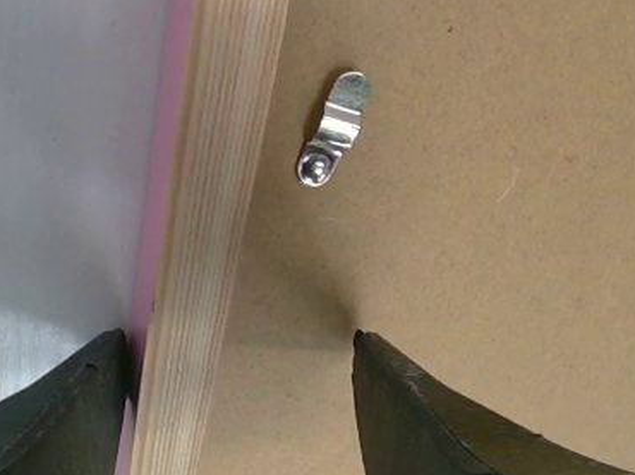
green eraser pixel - No green eraser in this image.
distance from camera to the board located at (x=550, y=105) - 14.5 cm.
viewer distance to the spot at (x=325, y=186) - 13.4 cm.
Distance (the spot at (x=12, y=328), the spot at (x=67, y=100)) - 4.8 cm.
